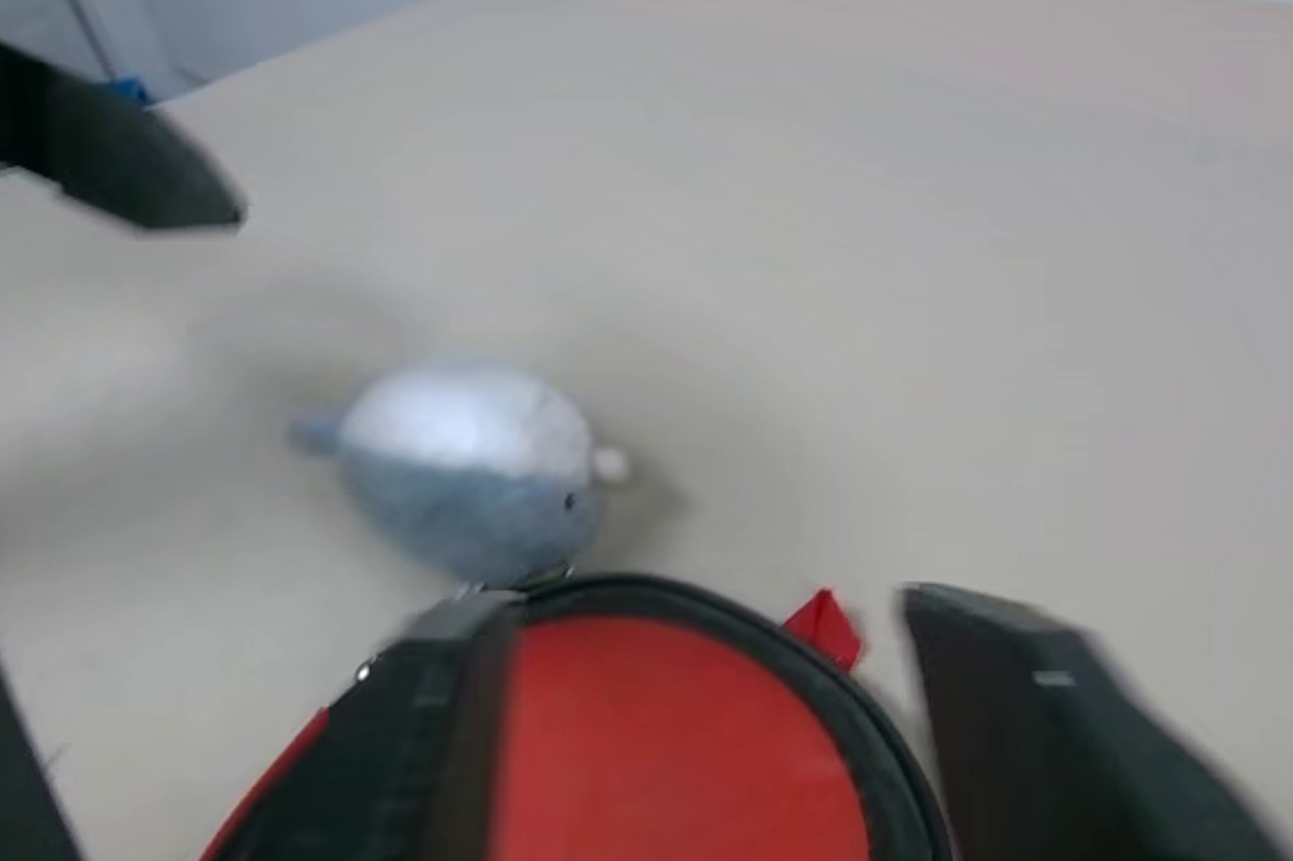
**How far away from the viewer does the plush toy sit (mm)? A rough figure will do.**
249

**How wide is the plush toy, for grasping purposes (mm)? A rough figure will do.**
77

